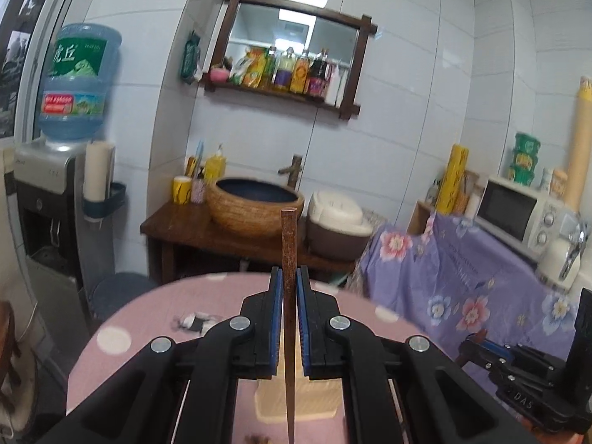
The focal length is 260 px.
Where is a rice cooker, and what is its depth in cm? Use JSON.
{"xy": [338, 232], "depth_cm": 82.9}
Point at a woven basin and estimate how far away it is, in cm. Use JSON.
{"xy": [246, 206], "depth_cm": 84.7}
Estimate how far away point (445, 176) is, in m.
1.15
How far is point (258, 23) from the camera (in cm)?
102.5
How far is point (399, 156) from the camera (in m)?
1.28
